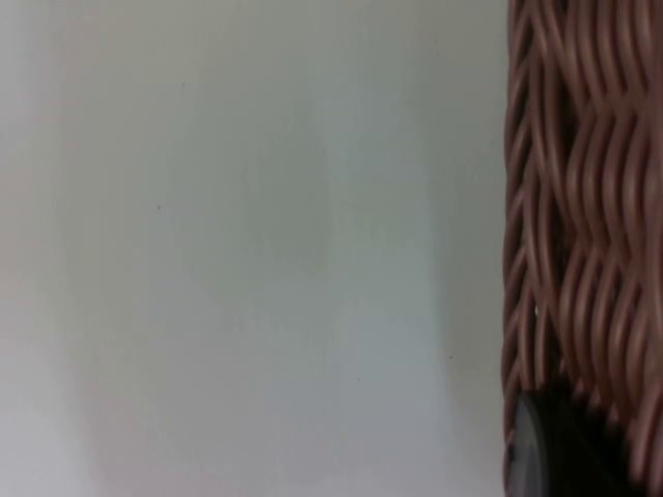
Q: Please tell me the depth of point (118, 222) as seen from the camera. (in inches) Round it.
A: 8 in
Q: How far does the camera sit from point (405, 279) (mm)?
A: 257 mm
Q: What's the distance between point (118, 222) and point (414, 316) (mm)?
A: 120 mm
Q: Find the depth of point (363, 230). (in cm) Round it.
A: 25 cm
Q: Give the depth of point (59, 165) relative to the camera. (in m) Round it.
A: 0.21 m
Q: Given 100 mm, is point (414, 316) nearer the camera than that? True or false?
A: false
